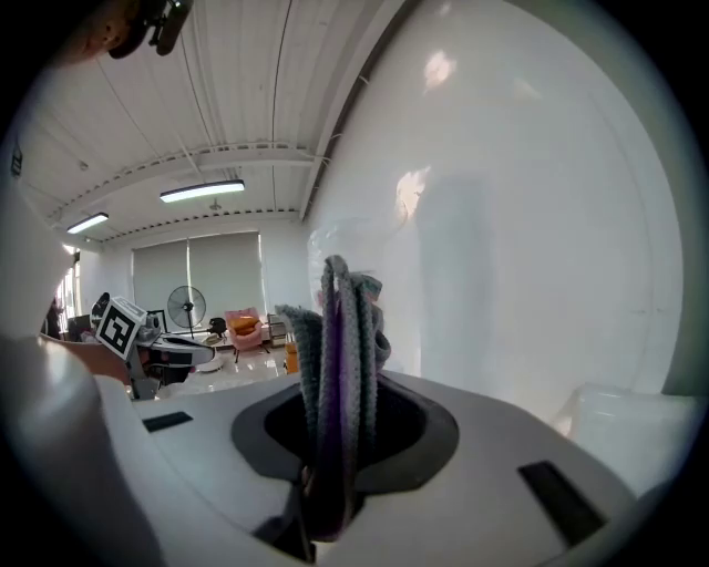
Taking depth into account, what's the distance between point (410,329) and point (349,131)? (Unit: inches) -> I get 71.3 in.
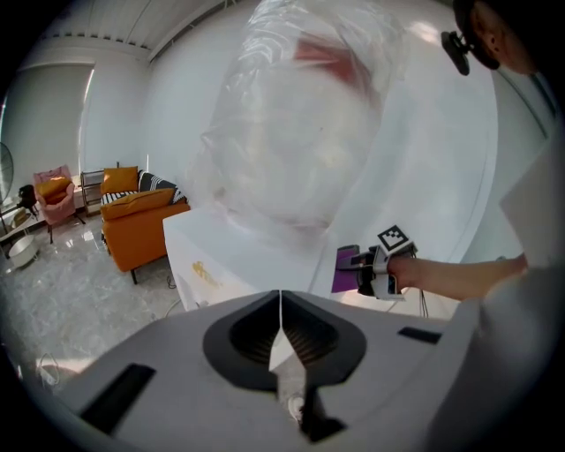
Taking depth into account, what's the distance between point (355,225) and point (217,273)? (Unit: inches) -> I get 23.1 in.
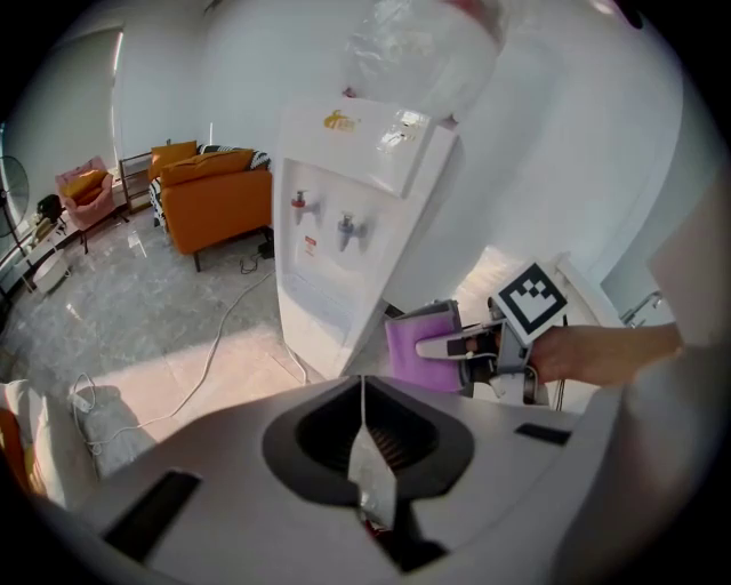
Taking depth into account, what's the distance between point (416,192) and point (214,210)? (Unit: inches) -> I get 45.4 in.
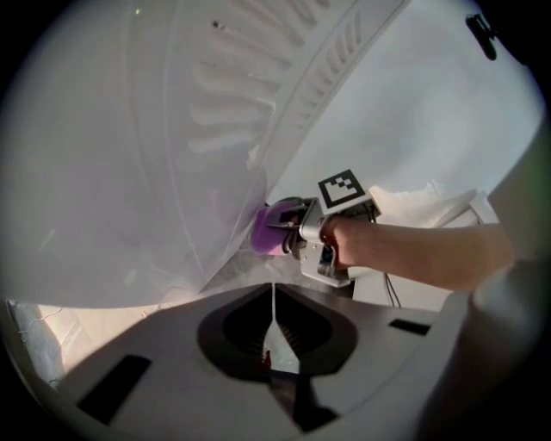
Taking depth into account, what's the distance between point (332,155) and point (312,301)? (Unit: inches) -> I get 17.3 in.
